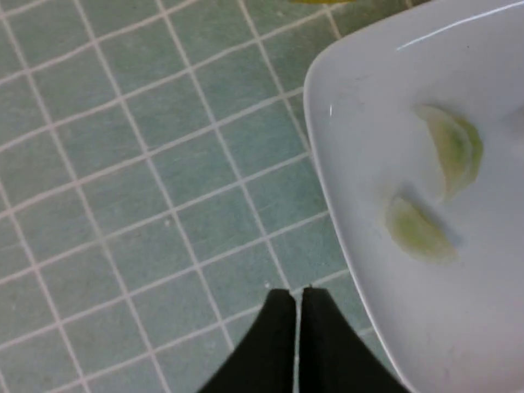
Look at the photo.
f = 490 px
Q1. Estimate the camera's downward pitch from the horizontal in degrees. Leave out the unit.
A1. 86

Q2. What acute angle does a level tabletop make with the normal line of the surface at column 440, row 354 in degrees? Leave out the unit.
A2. 73

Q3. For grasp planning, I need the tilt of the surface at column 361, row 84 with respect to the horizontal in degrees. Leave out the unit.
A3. 18

